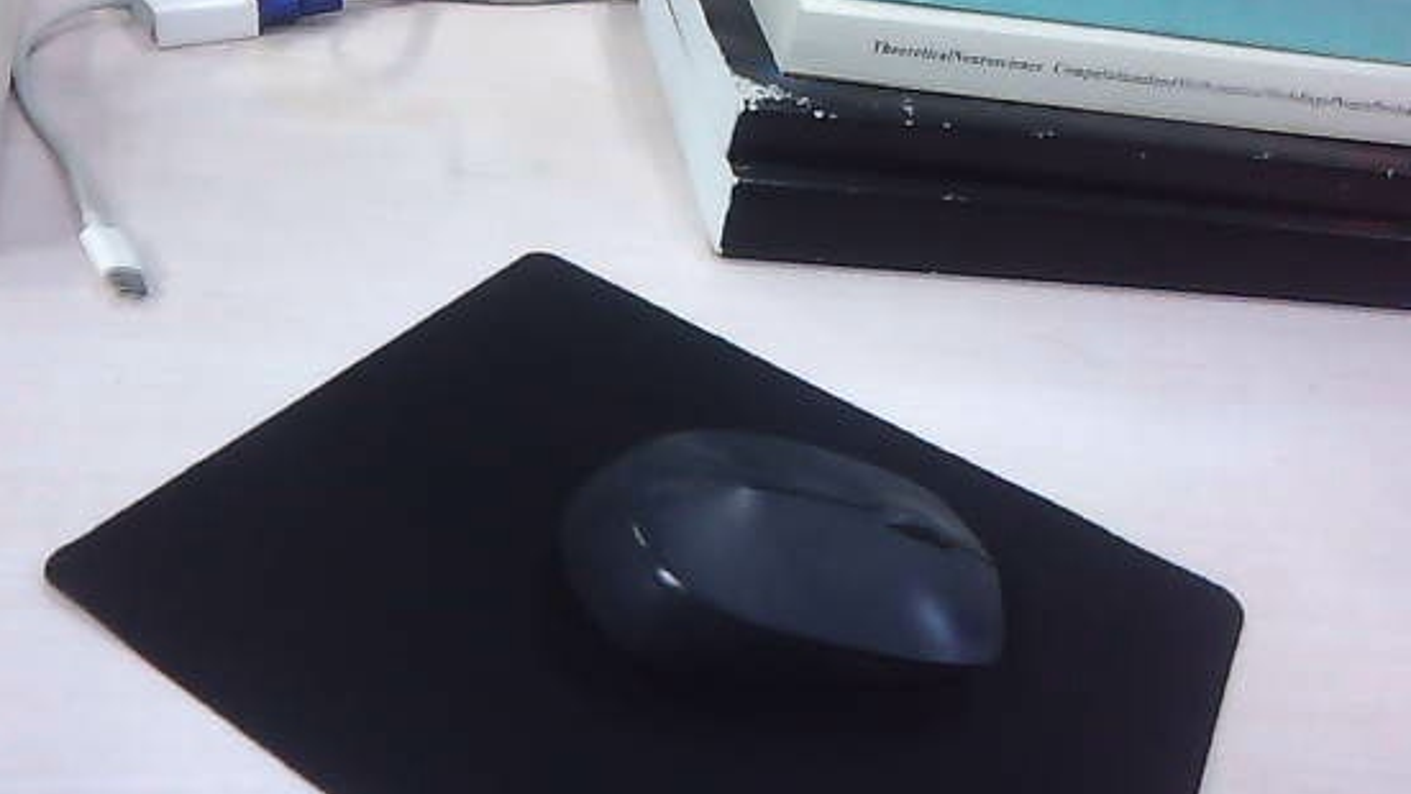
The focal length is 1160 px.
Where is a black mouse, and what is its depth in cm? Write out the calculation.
Location: (741, 554)
Edge pixels: (561, 551), (989, 559)
Apparent size = sqrt((989 - 561)^2 + (559 - 551)^2) = 428 px
Real size ≈ 9.3 cm
Depth = focal length * real size / apparent size = 1160 * 9.3 / 428 = 25.2 cm
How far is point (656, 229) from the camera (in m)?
0.388
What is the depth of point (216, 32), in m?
0.437
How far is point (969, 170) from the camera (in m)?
0.382
